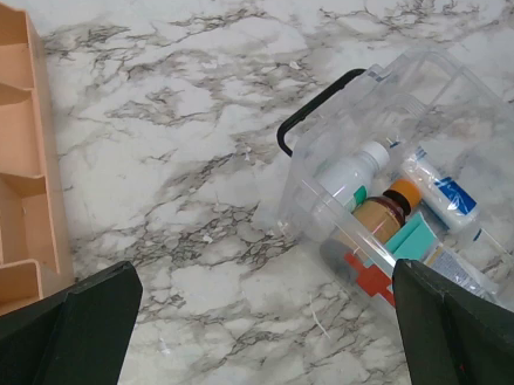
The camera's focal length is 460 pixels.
1. From the camera's perspective, should a hand pushing the medicine kit @ (x=494, y=149) sideways away from the gripper start on its right or left side?
Options: left | right
left
2. If this photo were rotated 90 degrees counterclockwise, would the medicine kit @ (x=494, y=149) end up nearer the bottom or top?
Options: bottom | top
top
